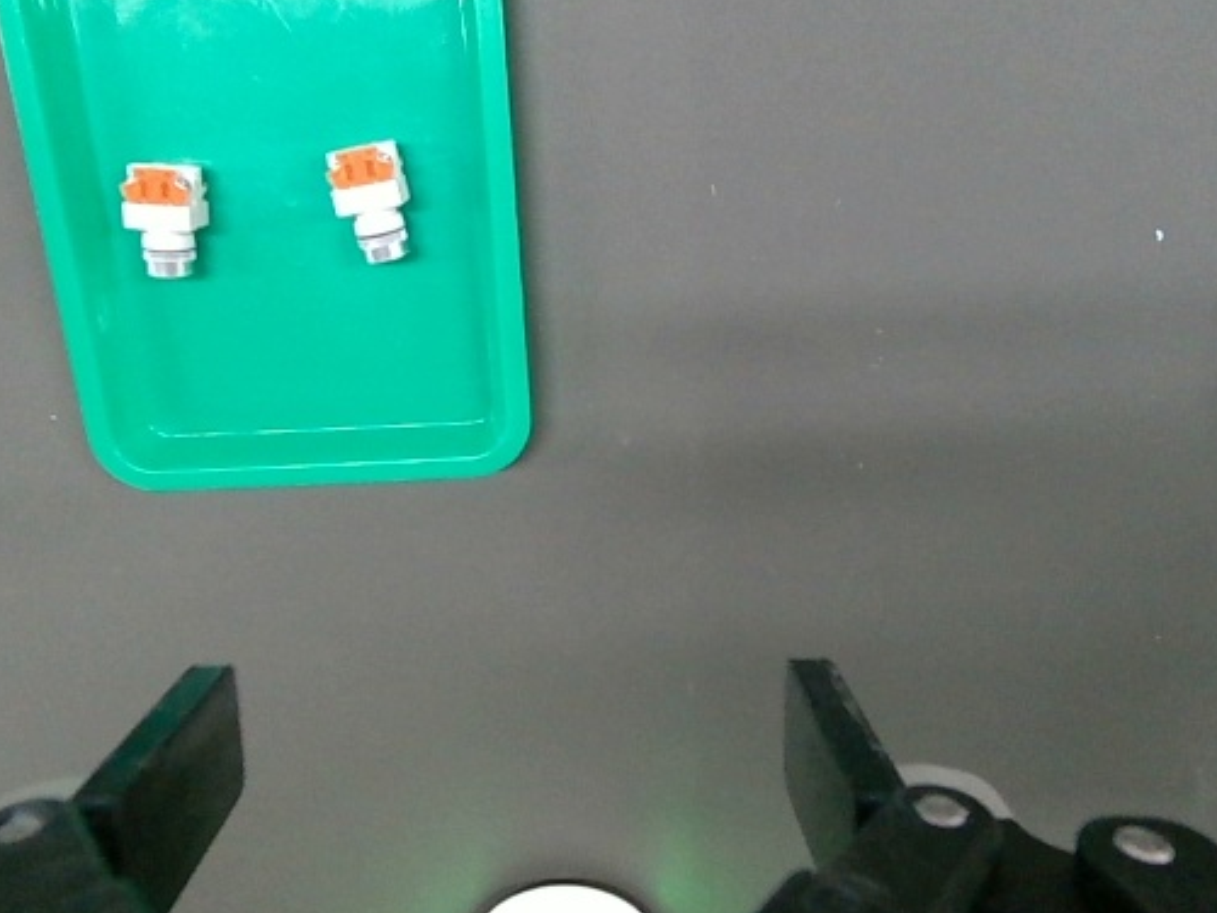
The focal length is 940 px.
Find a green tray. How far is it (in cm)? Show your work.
Position in the image: (241, 25)
Opposite edges: (35, 195), (513, 163)
Apparent size = sqrt((513 - 35)^2 + (195 - 163)^2) = 479 px
Real size ≈ 26.4 cm
Depth = focal length * real size / apparent size = 940 * 26.4 / 479 = 51.8 cm
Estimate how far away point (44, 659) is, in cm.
63.3
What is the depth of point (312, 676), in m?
0.636
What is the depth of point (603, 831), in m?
0.673
